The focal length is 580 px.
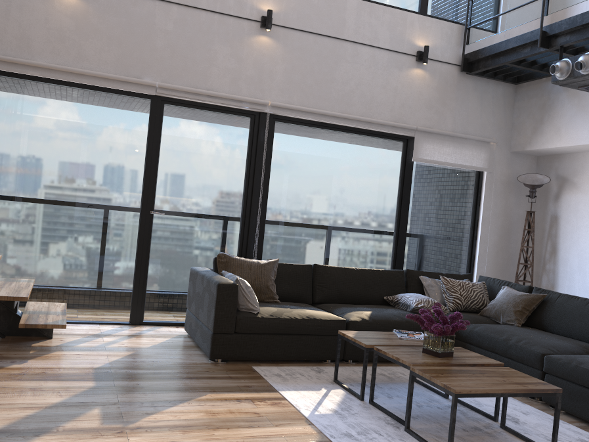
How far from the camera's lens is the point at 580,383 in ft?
12.0

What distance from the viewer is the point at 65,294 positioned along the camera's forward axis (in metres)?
4.95

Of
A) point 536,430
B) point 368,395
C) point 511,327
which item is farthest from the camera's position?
point 511,327

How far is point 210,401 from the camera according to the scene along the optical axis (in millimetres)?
3323

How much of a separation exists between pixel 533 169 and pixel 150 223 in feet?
14.1

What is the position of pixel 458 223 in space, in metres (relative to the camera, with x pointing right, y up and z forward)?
(1.80, -0.03, 6.42)

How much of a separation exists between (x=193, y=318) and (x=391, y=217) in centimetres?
244

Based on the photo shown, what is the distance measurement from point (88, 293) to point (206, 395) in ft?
6.81

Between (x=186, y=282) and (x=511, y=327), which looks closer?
(x=511, y=327)

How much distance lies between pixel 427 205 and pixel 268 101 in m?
2.08

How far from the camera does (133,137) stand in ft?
16.7

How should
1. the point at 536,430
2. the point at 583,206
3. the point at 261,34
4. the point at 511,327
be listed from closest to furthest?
the point at 536,430 → the point at 511,327 → the point at 261,34 → the point at 583,206

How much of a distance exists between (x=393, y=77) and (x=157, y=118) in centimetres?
243

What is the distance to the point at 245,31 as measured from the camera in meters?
5.36

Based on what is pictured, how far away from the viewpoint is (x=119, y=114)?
199 inches

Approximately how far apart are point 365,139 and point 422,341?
2.64m

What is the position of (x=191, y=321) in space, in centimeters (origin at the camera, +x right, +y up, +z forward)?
(-85, -83, 478)

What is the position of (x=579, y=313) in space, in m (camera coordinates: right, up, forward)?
(2.21, -0.72, 4.57)

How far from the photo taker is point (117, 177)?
16.6 ft

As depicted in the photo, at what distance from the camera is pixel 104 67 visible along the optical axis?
16.1 ft

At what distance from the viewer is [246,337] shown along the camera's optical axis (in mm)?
4207

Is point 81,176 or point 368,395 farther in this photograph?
point 81,176

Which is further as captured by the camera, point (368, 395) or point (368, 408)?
point (368, 395)
